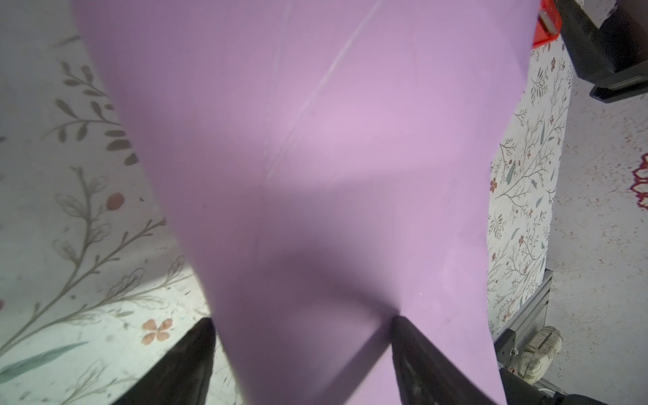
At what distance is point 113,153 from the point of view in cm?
9.9

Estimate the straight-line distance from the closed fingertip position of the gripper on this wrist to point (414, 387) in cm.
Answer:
4.3

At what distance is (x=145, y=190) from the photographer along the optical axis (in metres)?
0.107

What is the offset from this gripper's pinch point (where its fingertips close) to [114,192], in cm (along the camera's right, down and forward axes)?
(-8.4, -5.4, 0.7)

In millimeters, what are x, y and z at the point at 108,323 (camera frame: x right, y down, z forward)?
(-92, 54, 107)

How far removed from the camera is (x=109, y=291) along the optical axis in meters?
0.105

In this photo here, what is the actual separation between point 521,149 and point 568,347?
0.522m

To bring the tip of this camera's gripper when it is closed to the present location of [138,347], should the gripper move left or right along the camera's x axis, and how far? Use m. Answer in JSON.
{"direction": "left", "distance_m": 0.083}

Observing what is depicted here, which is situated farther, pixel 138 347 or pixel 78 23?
pixel 138 347

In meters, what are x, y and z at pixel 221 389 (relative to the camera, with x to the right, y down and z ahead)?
(-0.051, 0.110, 0.141)

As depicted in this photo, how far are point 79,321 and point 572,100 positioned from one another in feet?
2.319

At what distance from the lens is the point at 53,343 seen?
0.321 ft

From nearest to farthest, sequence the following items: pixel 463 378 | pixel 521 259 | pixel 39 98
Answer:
pixel 463 378 → pixel 39 98 → pixel 521 259

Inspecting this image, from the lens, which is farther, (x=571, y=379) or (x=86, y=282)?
(x=571, y=379)

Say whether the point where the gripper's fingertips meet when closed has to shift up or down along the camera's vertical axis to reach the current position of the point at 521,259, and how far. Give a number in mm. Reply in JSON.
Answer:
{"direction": "down", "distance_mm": 42}

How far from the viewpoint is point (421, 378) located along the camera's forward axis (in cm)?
7.1

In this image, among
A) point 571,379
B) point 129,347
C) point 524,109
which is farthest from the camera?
point 571,379

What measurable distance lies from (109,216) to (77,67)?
57 millimetres

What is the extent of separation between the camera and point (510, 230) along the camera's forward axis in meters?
0.338

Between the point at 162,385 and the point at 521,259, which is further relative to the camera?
the point at 521,259

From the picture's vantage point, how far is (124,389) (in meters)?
0.114

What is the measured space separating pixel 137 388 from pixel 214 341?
3.3cm

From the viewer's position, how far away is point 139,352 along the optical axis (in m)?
0.115

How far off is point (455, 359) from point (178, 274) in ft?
0.541

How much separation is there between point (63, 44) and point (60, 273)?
8.7 centimetres

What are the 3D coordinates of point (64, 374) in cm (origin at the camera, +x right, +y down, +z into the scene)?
(-10.8, 7.3, 10.1)

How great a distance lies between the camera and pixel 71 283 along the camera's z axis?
0.098 meters
